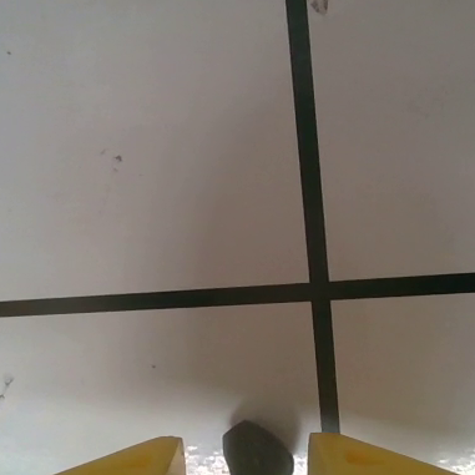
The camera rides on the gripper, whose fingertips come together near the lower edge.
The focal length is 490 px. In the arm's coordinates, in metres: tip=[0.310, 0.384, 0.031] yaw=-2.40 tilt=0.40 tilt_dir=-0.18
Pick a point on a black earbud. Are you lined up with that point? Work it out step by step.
Black earbud: at (248, 474)
Going straight down, the gripper lands at: (264, 421)
Offset right in the image ≈ -0.002 m
Offset up in the image ≈ -0.010 m
Image right, in the arm's axes = (cos(yaw), sin(yaw)) = (cos(-2.40), sin(-2.40)) = (-0.737, -0.675)
Image up, in the arm's axes = (-sin(yaw), cos(yaw)) = (0.675, -0.737)
Move = offset right × image right + offset up × image up = -0.002 × (-0.737, -0.675) + (-0.010) × (0.675, -0.737) = (-0.005, 0.009) m
Goal = tip + move = (0.310, 0.384) + (-0.005, 0.009) = (0.305, 0.393) m
Length of the move = √((-0.005)² + 0.009²) = 0.010 m
Lined up (within 0.02 m)? 0.010 < 0.02, so yes
